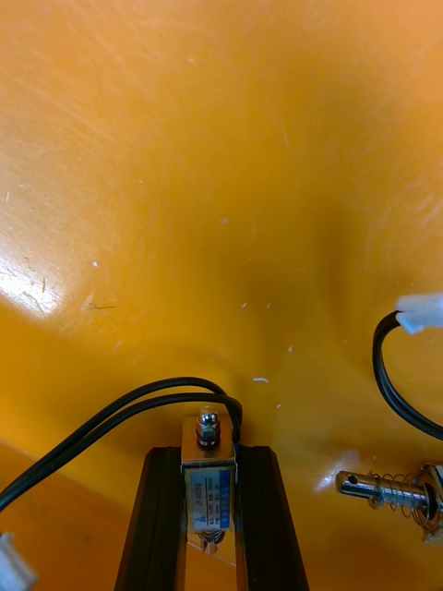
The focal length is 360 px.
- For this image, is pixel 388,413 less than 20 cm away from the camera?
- Yes
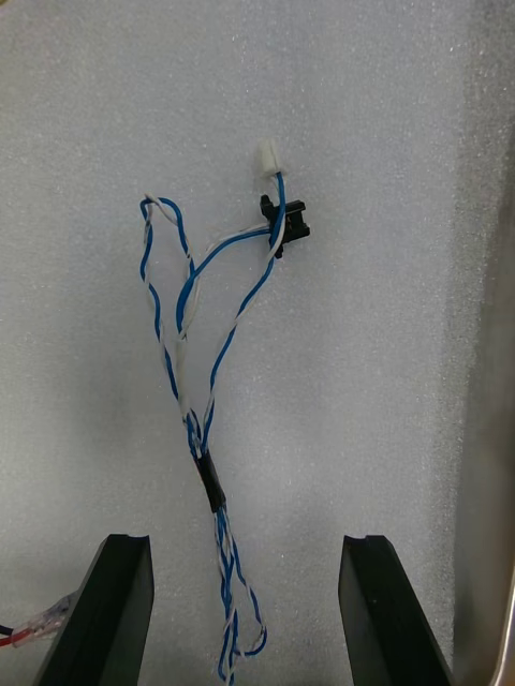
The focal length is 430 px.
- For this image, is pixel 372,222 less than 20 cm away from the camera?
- Yes
